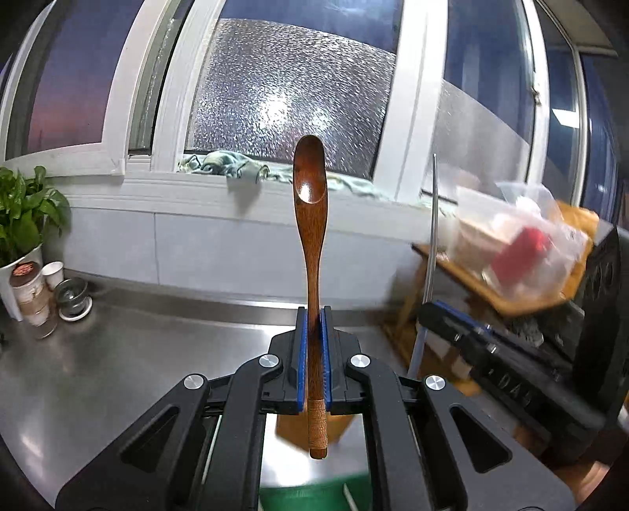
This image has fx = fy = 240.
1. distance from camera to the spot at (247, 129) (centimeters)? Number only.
34.6
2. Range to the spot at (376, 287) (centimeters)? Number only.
46.8
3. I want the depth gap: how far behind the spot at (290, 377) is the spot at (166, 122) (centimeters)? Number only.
20.3
